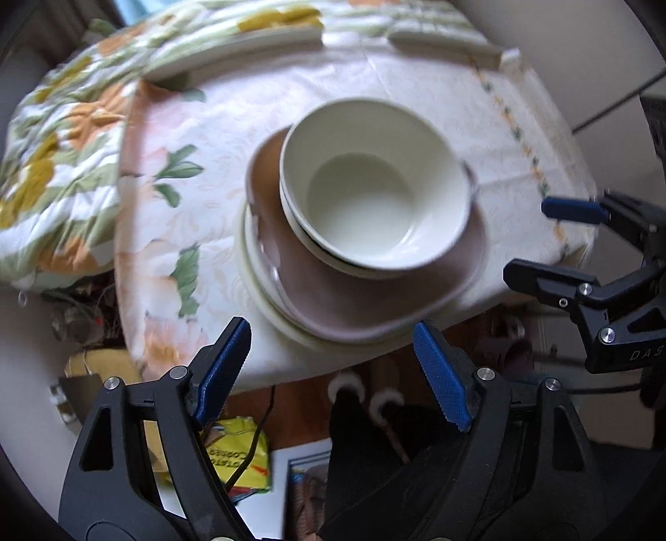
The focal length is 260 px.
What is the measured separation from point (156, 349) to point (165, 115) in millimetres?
301

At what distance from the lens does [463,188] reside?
0.151m

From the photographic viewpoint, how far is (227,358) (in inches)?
3.40

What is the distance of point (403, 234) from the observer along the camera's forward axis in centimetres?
19.2

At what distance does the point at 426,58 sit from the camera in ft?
1.060

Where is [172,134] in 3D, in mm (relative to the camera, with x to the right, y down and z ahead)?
(-208, -158, 254)

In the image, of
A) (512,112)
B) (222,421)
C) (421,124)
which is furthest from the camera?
(222,421)

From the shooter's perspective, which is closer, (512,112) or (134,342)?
(134,342)

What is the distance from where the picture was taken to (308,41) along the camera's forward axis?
286 mm

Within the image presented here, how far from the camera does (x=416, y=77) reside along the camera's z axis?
1.031ft

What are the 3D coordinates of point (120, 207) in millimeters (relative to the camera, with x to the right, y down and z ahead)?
(-232, -53, 202)

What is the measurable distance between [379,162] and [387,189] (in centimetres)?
2.4

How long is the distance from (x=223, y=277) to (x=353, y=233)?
137 mm

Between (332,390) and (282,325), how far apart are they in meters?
0.763

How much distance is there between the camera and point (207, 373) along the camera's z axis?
2.87 inches

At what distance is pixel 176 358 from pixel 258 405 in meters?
0.781

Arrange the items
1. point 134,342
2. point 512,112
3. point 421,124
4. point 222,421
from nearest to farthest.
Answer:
point 421,124
point 134,342
point 512,112
point 222,421

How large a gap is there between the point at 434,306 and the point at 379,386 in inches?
31.33

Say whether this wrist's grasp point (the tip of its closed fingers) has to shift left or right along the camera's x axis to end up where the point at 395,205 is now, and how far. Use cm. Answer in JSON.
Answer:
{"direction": "right", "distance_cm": 4.9}

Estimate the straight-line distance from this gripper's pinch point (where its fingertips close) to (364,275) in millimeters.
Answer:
31

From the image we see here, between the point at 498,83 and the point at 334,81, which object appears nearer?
the point at 334,81

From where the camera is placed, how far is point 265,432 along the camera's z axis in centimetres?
81.3

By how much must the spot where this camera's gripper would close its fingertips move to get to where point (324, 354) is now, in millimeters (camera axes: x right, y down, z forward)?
(-9, 60, 102)

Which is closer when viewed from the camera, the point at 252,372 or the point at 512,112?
the point at 252,372

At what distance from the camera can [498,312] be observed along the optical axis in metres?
0.948

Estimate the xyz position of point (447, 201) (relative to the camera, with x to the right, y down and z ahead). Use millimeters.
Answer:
(80, -39, 164)

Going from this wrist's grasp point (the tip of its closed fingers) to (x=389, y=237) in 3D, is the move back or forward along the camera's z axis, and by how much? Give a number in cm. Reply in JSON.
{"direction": "forward", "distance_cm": 6.0}
